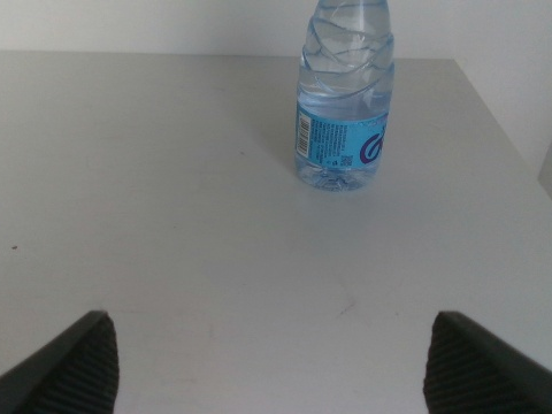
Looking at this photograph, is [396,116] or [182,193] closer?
[182,193]

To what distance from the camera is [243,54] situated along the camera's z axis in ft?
2.01

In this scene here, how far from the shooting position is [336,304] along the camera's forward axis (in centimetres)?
30.9

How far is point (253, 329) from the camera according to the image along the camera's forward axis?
0.29 metres

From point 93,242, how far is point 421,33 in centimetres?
43.3

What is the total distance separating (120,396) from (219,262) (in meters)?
0.11

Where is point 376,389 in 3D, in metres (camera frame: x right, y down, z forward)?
(0.050, 0.091, 0.264)

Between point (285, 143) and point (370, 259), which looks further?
point (285, 143)

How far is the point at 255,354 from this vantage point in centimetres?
27.8

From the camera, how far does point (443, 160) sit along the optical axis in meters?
0.44

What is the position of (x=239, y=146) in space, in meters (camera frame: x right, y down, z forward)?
(-0.032, -0.053, 0.452)

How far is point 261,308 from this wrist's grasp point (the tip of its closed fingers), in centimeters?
18.8

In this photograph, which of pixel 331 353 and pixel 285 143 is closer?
pixel 331 353

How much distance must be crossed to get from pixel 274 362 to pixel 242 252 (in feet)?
0.29

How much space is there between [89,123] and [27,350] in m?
0.26

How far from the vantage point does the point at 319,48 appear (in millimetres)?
338

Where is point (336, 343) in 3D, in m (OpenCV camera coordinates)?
(0.033, 0.074, 0.286)

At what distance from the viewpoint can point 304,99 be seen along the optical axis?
36.0 centimetres

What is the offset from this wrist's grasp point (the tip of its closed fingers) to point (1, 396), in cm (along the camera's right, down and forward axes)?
(-4.2, -0.3, -4.1)

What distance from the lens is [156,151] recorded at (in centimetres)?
44.1

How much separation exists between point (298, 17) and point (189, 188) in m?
0.29

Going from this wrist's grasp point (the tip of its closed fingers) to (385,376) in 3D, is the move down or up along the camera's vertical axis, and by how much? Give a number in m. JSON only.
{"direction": "down", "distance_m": 0.055}

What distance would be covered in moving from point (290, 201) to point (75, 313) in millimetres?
171

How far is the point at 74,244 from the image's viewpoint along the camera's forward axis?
0.34m

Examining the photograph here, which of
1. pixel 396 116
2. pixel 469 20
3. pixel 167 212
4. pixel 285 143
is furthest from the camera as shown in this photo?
pixel 469 20

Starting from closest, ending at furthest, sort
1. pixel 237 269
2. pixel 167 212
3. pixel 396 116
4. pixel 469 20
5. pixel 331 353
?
1. pixel 331 353
2. pixel 237 269
3. pixel 167 212
4. pixel 396 116
5. pixel 469 20

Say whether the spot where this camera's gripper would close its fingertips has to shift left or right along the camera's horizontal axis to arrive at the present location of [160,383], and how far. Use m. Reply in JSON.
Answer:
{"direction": "left", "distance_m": 0.059}
